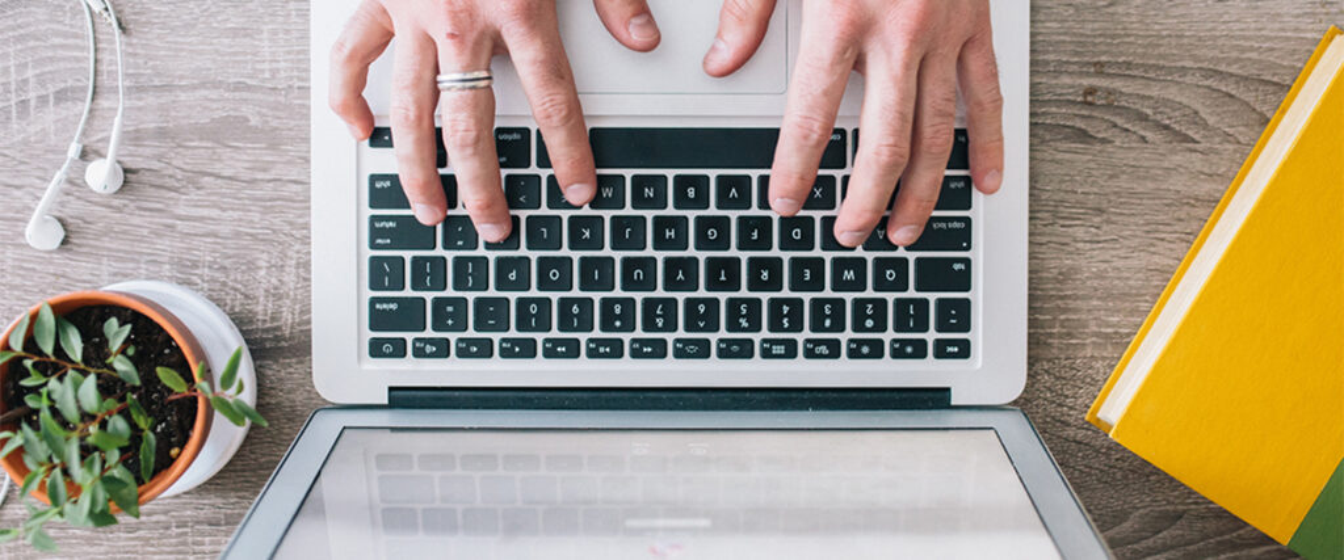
[request] Quick one: depth of the point at <1124, 328>?
[reply] 17.8 inches
[request] How far does the laptop keyboard lie from the point of view of this shot?
[reply] 16.7 inches
[request] So is the laptop hinge further from the camera than 34 inches, would you say?
[reply] no
[request] How far back from the lens is the laptop screen?
[reply] 15.6 inches
[request] Estimate the camera's range to the point at <206, 19>.
[reply] 17.7 inches
